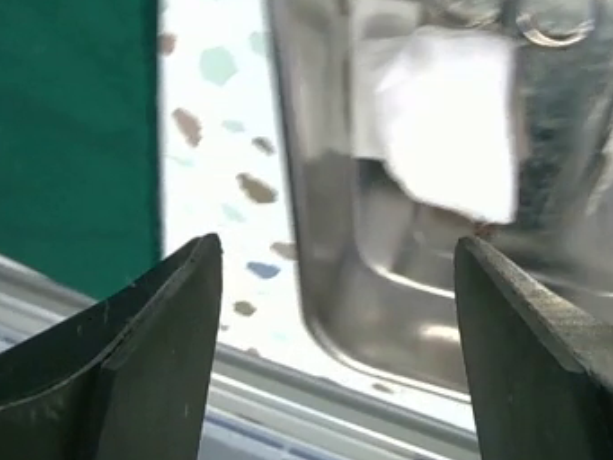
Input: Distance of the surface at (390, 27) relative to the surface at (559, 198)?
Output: 8.7 cm.
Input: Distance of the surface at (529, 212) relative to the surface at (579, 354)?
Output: 18.4 cm.
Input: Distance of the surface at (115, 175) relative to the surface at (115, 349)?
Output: 26.7 cm.
